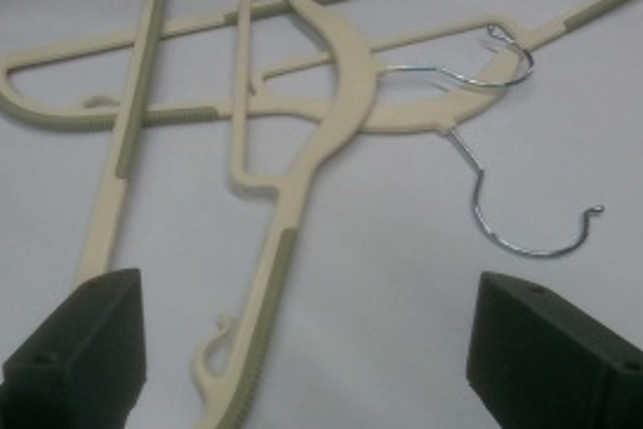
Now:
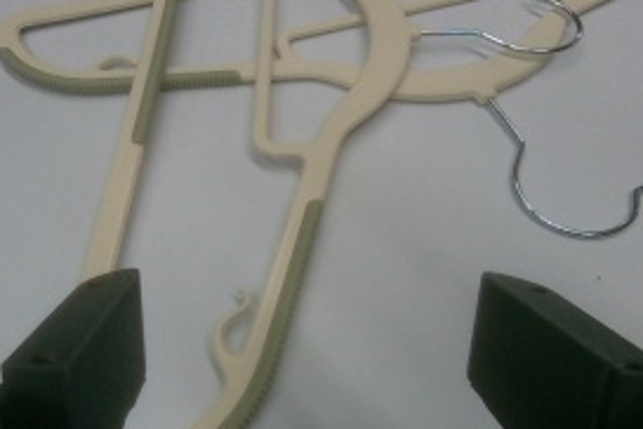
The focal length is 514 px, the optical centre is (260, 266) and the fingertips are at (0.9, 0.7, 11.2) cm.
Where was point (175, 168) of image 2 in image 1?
[157, 201]
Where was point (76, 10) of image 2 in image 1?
[61, 51]
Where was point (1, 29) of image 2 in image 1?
out of view
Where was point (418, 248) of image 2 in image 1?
[388, 271]
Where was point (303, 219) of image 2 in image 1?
[278, 246]
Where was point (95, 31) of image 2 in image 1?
[79, 71]
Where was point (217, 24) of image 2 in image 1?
[195, 63]
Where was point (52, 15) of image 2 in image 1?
[38, 56]
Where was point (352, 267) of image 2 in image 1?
[326, 291]
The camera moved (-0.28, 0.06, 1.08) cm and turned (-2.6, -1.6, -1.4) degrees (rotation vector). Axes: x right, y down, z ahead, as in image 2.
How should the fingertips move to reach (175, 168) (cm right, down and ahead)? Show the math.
Match in image 1: (157, 201)
Lens distortion: small
Without the rotation = (157, 201) rotated by (2.6, 1.6, 1.4) degrees = (173, 175)
Disparity in y = 175 - 168 = 7 px, too small to triangulate
Estimated depth: about 21.5 cm
Right of the camera = (x - centre x) * depth / focal length = (175 - 260) * 21.5 / 514 = -3.6 cm
Down from the camera = (y - centre y) * depth / focal length = (168 - 266) * 21.5 / 514 = -4.1 cm
From the fingertips = (right, down, depth) - fingertips = (-3.6, -4.1, 21.5) - (0.9, 0.7, 11.2) = (-4.5, -4.8, 10.3) cm
Between the fingers? no
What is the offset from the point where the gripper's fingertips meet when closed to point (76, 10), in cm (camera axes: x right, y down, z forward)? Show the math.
Match in image 1: (61, 51)
Lens distortion: small
Without the rotation = (61, 51) rotated by (2.6, 1.6, 1.4) degrees = (79, 21)
Disparity in y = 21 - 10 = 11 px
Pixels from centre = 21 - 266 = -245 px
Depth = (focal length * move down - pixels from centre * move ahead) / disparity = (514 * 0.06 - (-245) * 1.08) / 11 = (30.84 - (-264.6)) / 11 = 295.44 / 11 = 26.9 cm
Right of the camera = (x - centre x) * depth / focal length = (76 - 260) * 26.9 / 514 = -9.6 cm
Down from the camera = (y - centre y) * depth / focal length = (10 - 266) * 26.9 / 514 = -13.4 cm
From the fingertips = (right, down, depth) - fingertips = (-9.6, -13.4, 26.9) - (0.9, 0.7, 11.2) = (-10.5, -14.1, 15.7) cm
Between the fingers? no
